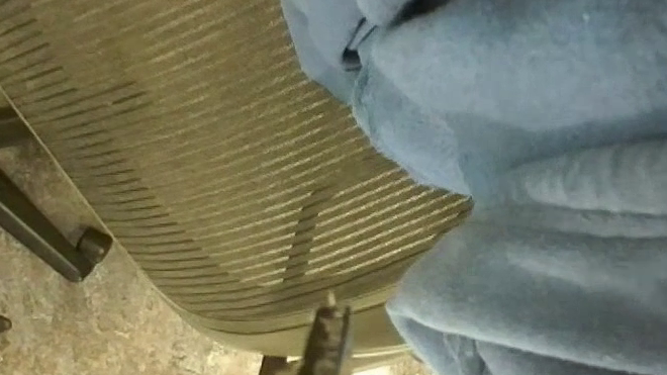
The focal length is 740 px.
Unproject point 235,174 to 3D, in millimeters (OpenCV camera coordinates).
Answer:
(-88, -11, 690)

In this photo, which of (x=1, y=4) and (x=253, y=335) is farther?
(x=253, y=335)

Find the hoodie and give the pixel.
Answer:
(615, 275)

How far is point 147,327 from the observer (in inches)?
57.21

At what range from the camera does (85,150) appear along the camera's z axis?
2.421 feet

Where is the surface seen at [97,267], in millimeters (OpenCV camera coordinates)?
(-426, 147, 1389)

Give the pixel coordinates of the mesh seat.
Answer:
(181, 93)

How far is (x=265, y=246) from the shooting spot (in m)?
0.717

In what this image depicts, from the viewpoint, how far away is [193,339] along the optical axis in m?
1.446

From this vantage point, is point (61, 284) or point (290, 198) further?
point (61, 284)

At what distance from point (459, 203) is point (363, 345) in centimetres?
15.4

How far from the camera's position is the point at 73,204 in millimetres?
1304

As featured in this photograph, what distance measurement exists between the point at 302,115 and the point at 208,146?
98 mm

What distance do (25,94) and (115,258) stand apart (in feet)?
2.285

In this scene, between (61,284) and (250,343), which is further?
(61,284)

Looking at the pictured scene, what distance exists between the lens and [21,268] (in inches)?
56.29

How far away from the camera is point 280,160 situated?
0.669 m

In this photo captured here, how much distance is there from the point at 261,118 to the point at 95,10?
0.155 m

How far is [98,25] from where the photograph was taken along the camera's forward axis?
25.28 inches
